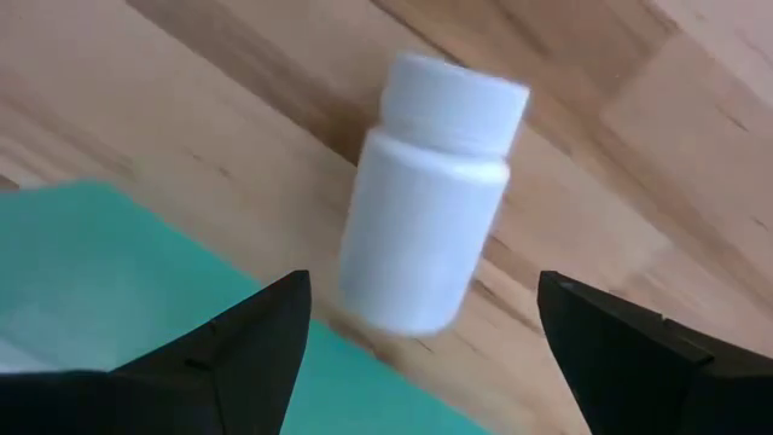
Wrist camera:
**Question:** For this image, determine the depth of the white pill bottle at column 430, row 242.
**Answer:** The depth is 10.0 cm.

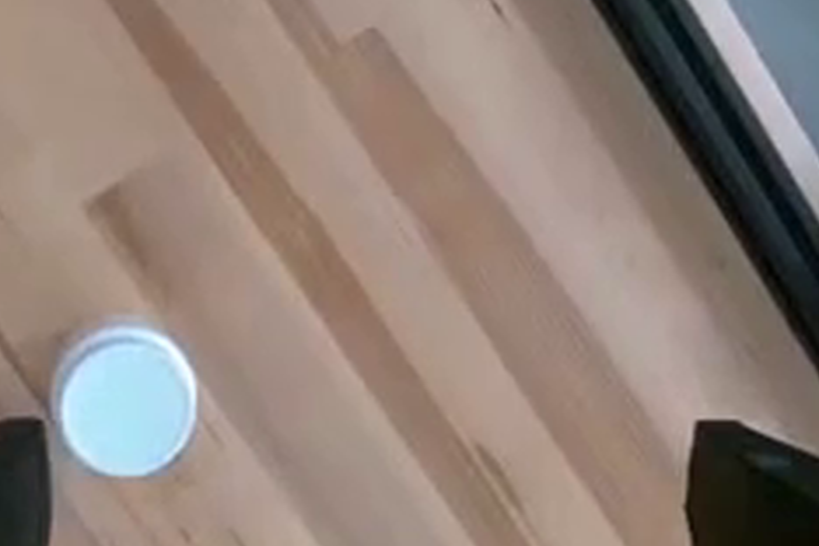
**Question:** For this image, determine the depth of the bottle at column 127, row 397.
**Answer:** The depth is 29.6 cm.

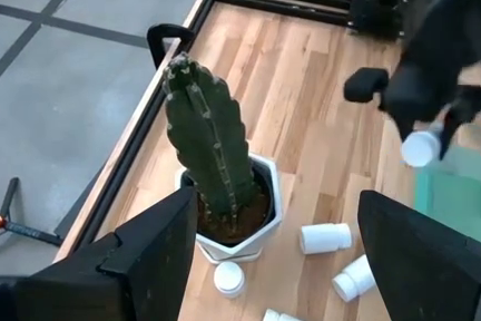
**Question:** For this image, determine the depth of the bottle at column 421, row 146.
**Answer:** The depth is 41.5 cm.

